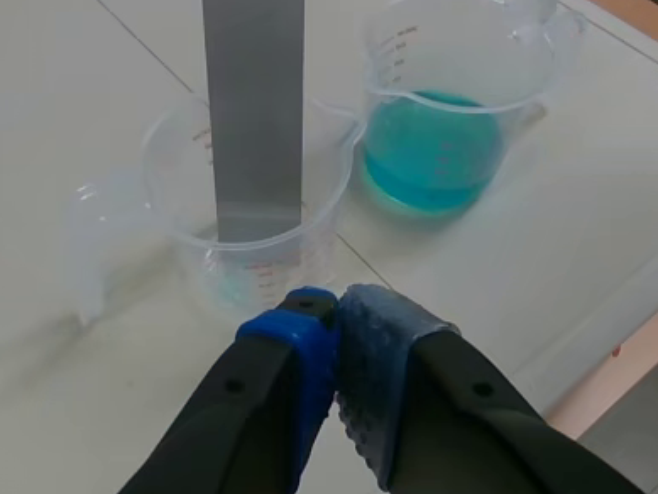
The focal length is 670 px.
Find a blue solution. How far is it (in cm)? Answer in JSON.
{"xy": [432, 159], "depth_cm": 34.6}
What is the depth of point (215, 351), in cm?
33.4
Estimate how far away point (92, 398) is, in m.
0.322
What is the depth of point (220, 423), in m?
0.085
